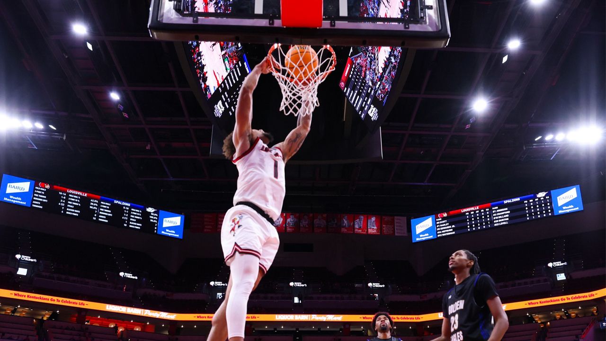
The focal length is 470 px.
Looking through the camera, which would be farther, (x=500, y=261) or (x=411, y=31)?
(x=500, y=261)

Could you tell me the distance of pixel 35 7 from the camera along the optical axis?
9.87 m

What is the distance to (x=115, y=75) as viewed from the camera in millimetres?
12305

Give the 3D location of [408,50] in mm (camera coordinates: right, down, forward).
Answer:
(1367, -1557, 6098)

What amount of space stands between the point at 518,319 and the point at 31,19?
19.8m

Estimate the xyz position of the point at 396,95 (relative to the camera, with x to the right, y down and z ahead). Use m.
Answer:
(1.30, -1.04, 6.50)

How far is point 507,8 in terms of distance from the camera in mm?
9727

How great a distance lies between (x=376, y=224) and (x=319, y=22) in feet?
61.3

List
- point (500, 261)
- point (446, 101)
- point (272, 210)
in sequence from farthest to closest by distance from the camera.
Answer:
point (500, 261) → point (446, 101) → point (272, 210)

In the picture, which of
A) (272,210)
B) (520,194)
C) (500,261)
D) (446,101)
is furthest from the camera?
(500,261)

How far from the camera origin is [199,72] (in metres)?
6.55

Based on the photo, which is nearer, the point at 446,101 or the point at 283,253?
the point at 446,101

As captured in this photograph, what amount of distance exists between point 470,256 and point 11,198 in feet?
54.9

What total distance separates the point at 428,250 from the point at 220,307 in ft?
64.5

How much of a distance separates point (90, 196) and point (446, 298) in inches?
635

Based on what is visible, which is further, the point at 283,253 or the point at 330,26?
the point at 283,253

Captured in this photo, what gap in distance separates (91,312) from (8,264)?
3.35 m

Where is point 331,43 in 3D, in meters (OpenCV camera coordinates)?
(0.21, -0.93, 3.42)

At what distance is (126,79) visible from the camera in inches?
473

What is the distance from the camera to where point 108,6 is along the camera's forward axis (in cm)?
1024

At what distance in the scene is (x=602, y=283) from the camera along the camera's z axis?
16.2m

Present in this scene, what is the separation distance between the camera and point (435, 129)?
14.3m

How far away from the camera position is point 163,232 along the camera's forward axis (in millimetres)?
18797
